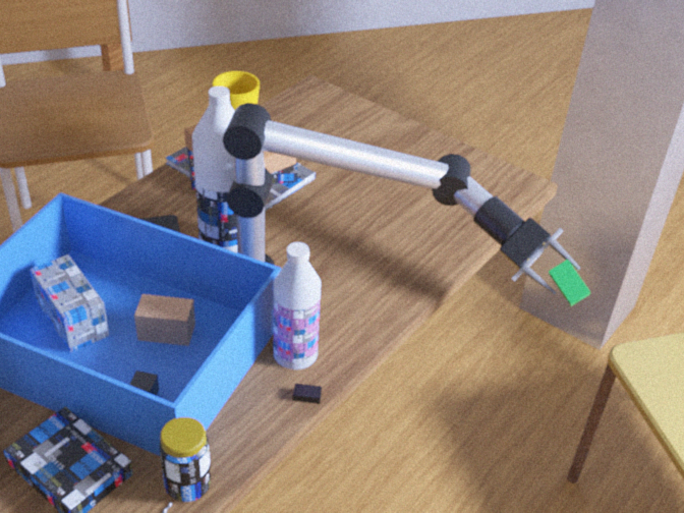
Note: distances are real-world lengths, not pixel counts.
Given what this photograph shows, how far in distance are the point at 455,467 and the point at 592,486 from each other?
0.341 metres

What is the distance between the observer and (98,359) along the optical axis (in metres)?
1.394

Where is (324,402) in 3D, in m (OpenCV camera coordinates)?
(-0.026, 0.212, 1.360)

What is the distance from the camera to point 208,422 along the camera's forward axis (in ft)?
4.299

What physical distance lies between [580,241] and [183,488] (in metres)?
1.622

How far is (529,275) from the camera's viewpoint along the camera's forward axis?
144.5cm

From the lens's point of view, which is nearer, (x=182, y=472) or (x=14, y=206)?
(x=182, y=472)

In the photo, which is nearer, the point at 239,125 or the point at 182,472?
the point at 182,472

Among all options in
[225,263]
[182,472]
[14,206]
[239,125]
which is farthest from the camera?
[14,206]

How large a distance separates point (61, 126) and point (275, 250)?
125.6 cm

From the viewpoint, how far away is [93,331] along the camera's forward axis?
1.404 meters

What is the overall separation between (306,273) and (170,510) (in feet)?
1.198

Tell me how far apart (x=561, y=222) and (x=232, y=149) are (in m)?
1.420

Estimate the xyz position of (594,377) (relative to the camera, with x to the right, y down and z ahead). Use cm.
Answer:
(70.2, 33.5, 262.1)

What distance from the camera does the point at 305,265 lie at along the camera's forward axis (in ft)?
4.270

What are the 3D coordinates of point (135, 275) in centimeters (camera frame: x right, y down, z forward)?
(-34.1, 3.1, 153.7)

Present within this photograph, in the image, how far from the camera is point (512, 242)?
145.1 centimetres

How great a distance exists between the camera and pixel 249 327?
1349mm

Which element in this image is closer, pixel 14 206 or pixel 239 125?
pixel 239 125

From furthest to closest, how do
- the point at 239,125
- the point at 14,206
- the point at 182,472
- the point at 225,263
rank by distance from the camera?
the point at 14,206, the point at 225,263, the point at 239,125, the point at 182,472

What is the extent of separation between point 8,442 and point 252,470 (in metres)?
0.341

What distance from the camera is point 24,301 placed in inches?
58.16

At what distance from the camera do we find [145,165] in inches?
102.82
